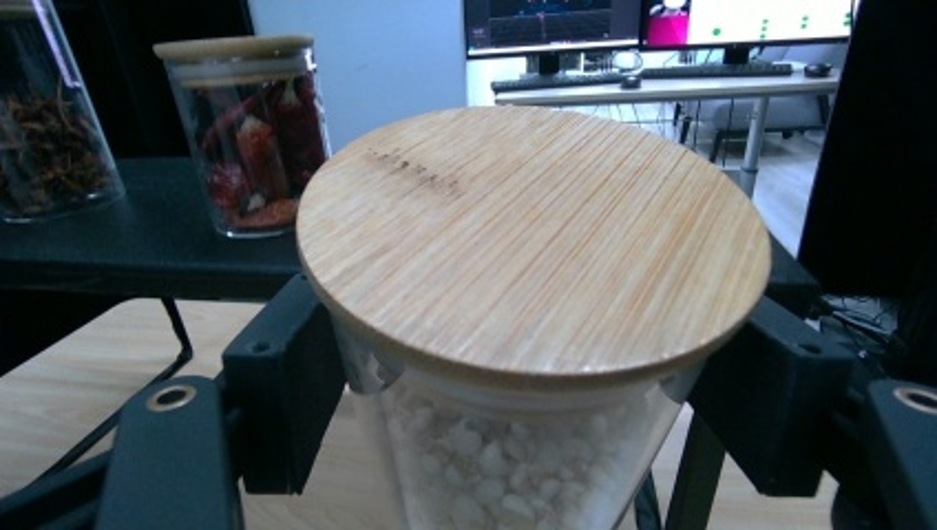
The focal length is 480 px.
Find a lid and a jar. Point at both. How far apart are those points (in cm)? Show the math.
Lid: pixel (535, 248), depth ≈ 6.3 cm
Jar: pixel (241, 78), depth ≈ 16.6 cm
Offset in the image plane ≈ 10.7 cm
Depth offset = 16.6 − 6.3 = 10.3 cm
Total distance = √(offset in the image plane² + depth offset²) = √(10.7² + 10.3²) = 14.9 cm
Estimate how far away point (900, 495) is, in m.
0.051
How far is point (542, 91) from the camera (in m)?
1.358
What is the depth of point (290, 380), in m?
0.068
